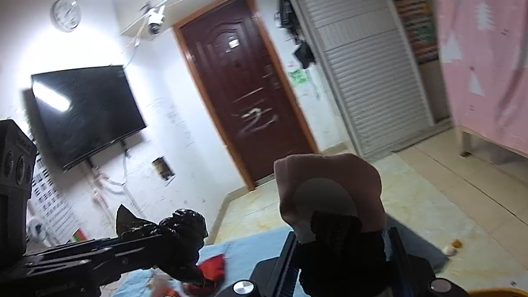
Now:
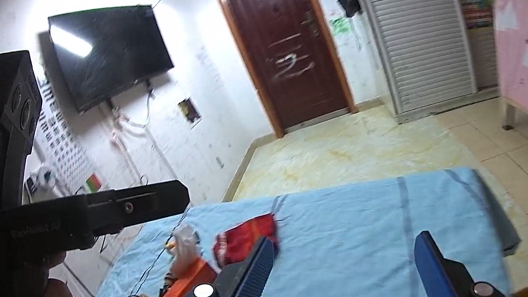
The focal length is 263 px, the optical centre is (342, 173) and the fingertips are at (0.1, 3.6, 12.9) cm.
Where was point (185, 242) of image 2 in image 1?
[161, 280]
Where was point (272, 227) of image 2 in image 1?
[222, 264]
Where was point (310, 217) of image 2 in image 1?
[250, 255]
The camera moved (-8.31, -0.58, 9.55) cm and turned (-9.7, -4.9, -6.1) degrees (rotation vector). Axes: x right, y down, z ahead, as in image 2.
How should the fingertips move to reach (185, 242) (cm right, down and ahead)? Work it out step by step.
In image 1: (161, 280)
Lens distortion: too large to triangulate
Depth by eye: about 25.4 cm
Right of the camera: about -17.9 cm
Down from the camera: about 7.9 cm
Offset = (right, down, depth) - fingertips = (-17.9, 7.9, 25.4) - (0.1, 3.6, 12.9) = (-18.0, 4.3, 12.5) cm
Between the fingers? no
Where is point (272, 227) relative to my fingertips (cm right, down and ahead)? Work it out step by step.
In image 1: (222, 264)
Lens distortion: too large to triangulate
Depth by eye: about 29.6 cm
Right of the camera: about -8.3 cm
Down from the camera: about 6.4 cm
Offset = (right, down, depth) - fingertips = (-8.3, 6.4, 29.6) - (0.1, 3.6, 12.9) = (-8.4, 2.8, 16.7) cm
Between the fingers? no
